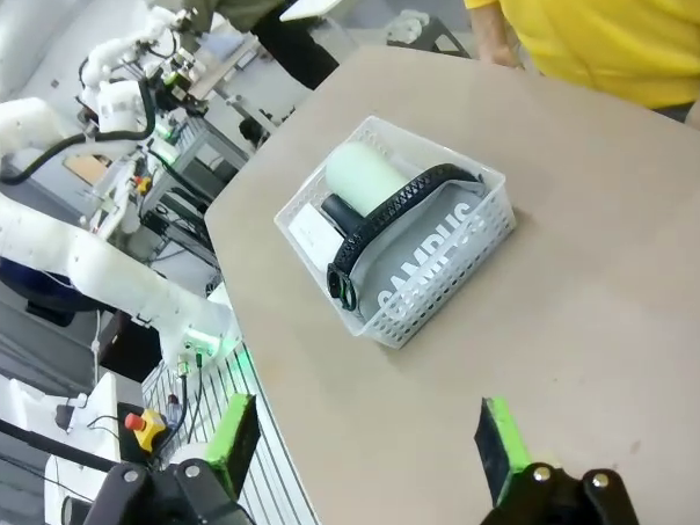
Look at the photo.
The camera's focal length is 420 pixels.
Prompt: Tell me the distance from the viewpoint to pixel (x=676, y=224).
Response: ~29.0 centimeters

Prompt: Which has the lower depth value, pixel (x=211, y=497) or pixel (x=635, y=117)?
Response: pixel (x=211, y=497)

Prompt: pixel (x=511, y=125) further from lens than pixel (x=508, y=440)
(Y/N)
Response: Y

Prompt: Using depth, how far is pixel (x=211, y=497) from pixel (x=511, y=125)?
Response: ~53.9 centimeters

